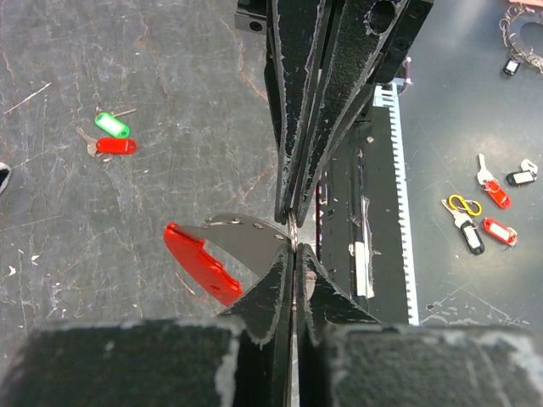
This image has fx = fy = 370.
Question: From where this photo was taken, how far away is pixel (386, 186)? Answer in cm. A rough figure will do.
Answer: ~51 centimeters.

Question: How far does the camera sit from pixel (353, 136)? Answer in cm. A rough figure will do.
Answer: ~53 centimeters.

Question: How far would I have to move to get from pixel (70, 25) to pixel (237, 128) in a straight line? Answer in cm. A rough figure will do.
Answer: ~29 centimeters.

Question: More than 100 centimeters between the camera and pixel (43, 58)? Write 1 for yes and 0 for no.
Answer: 0

